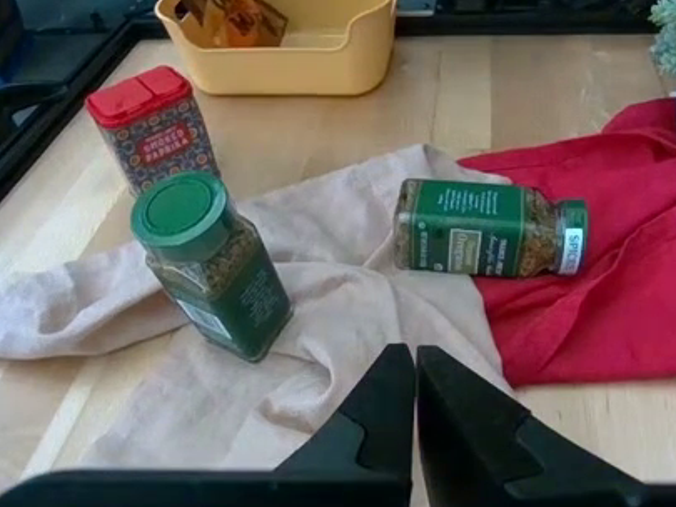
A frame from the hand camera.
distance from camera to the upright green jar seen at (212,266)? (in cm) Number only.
24
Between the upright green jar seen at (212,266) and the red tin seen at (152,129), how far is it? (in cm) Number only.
18
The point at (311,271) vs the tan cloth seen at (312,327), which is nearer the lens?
tan cloth seen at (312,327)
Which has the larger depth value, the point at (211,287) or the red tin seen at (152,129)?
red tin seen at (152,129)
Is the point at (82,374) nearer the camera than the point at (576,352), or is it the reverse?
point at (576,352)
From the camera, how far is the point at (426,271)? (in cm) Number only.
33
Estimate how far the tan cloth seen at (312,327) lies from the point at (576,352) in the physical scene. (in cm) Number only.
14
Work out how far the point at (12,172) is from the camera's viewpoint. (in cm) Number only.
47
